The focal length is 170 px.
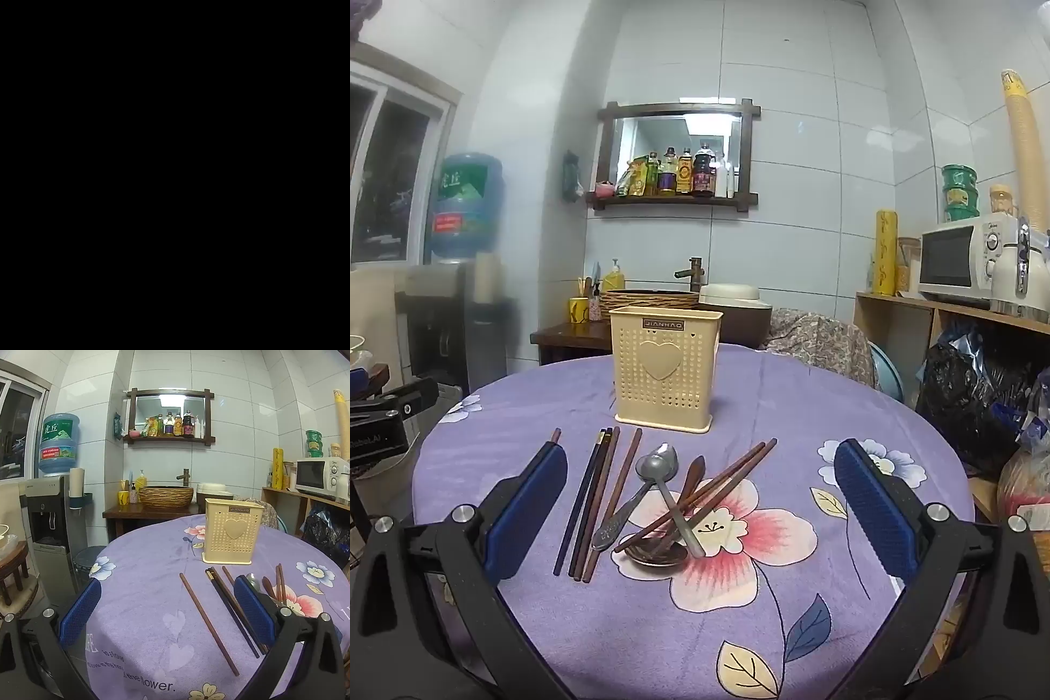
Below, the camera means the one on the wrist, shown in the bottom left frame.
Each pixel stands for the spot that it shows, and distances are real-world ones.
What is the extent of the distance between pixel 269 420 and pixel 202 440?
0.805 meters

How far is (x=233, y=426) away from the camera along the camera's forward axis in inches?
48.97

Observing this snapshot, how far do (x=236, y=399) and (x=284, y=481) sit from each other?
0.888 m

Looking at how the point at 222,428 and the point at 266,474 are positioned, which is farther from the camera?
the point at 266,474

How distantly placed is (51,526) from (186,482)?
1037 millimetres

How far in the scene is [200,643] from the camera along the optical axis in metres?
0.181

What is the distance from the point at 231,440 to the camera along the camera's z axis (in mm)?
1281

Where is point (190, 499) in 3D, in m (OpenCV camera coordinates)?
(0.106, -0.170, 1.098)

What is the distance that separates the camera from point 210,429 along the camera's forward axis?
123.0cm

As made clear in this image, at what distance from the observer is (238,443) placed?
1288 millimetres

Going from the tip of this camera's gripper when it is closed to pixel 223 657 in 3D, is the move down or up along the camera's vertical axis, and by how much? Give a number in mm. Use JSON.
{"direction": "down", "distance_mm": 129}

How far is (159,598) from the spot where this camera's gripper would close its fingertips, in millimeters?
170

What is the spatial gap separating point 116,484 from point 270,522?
3.805ft

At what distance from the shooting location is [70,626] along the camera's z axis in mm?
58

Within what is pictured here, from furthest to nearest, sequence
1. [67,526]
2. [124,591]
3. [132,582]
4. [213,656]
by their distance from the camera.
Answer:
[67,526] → [132,582] → [124,591] → [213,656]

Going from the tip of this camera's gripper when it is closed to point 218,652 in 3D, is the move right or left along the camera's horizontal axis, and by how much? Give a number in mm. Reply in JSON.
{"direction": "right", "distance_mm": 66}

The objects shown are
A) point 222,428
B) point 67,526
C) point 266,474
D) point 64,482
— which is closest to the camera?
point 64,482

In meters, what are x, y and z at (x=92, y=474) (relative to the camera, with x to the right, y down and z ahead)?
(-0.544, -0.342, 0.963)

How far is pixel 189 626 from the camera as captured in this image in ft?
0.698

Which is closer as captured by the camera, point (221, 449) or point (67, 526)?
point (67, 526)

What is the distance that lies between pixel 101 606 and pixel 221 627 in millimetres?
199

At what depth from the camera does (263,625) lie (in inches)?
2.41

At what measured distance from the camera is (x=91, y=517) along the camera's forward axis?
3.423 ft

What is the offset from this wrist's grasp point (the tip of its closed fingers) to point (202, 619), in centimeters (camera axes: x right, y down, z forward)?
(5.1, 10.8, 9.7)

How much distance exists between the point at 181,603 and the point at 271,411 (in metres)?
1.861

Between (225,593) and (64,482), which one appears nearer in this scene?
(225,593)

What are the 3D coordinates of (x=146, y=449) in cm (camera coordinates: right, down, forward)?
(-23.7, -65.3, 130.2)
